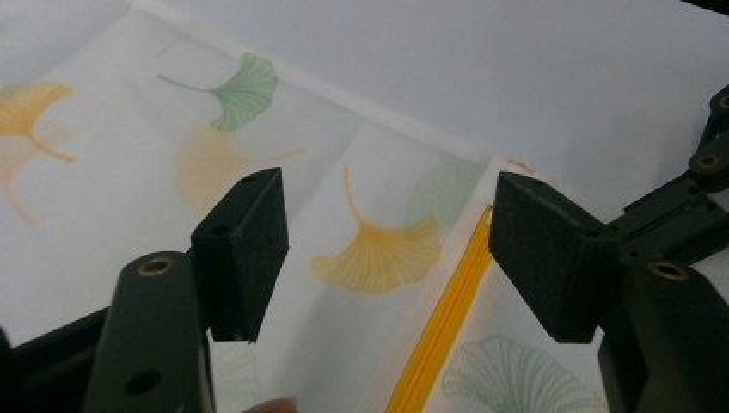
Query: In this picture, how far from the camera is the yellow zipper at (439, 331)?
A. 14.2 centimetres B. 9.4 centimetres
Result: A. 14.2 centimetres
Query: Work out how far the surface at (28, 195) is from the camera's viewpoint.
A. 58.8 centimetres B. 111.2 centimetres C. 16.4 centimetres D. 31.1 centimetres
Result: C. 16.4 centimetres
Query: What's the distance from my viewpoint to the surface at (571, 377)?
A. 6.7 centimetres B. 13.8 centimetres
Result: B. 13.8 centimetres
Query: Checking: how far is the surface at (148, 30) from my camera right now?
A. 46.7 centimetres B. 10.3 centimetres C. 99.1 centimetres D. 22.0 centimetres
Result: D. 22.0 centimetres
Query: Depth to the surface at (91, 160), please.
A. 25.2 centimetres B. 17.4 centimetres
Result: B. 17.4 centimetres
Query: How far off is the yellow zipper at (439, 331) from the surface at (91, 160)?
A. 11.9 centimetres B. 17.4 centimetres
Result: B. 17.4 centimetres
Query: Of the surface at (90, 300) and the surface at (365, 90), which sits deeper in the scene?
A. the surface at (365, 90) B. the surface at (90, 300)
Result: A. the surface at (365, 90)
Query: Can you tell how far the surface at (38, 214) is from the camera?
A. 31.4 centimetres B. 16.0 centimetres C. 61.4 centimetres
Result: B. 16.0 centimetres
